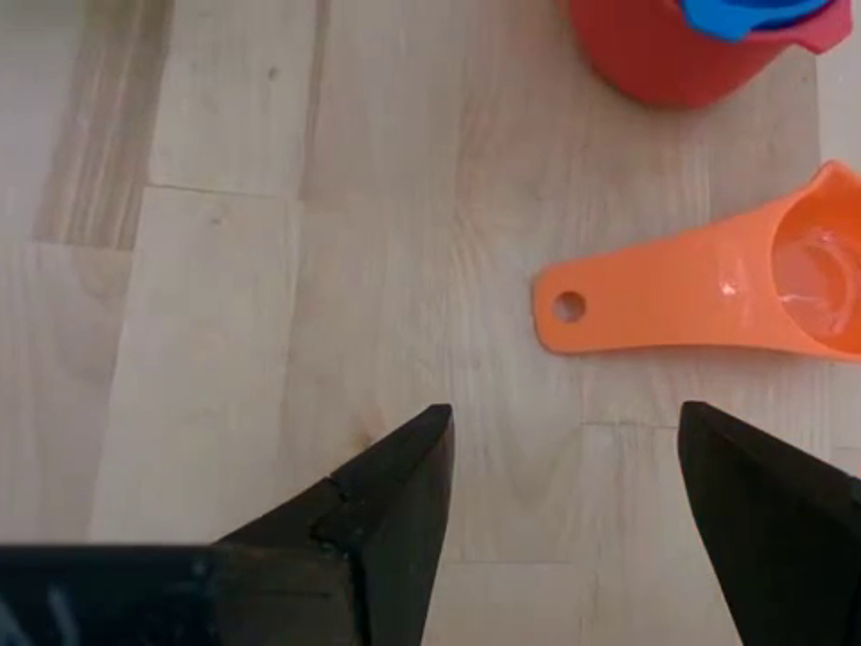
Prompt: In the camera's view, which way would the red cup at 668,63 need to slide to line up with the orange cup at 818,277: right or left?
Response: right

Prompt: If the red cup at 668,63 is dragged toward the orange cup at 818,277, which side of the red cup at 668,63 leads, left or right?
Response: right

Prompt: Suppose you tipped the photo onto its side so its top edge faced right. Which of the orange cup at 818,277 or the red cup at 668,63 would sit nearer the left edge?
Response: the orange cup

